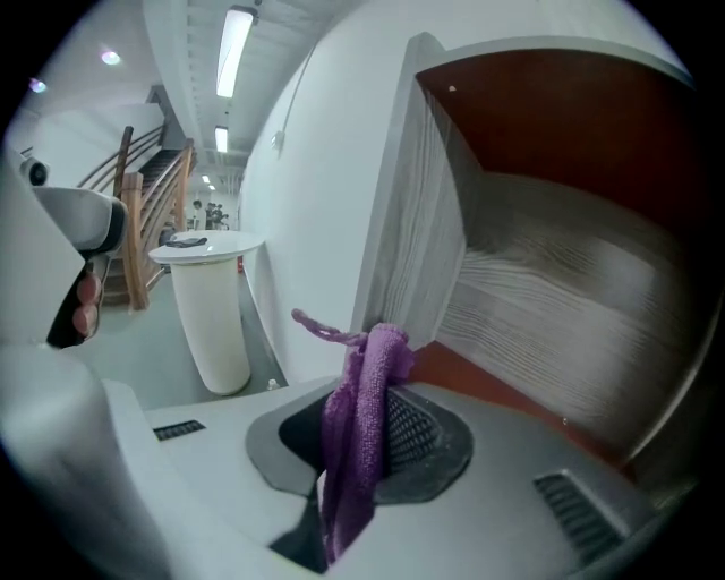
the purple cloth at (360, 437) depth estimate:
7.6 cm.
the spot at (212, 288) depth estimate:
54.2 cm.
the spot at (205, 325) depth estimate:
54.5 cm.
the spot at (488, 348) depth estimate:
15.3 cm.
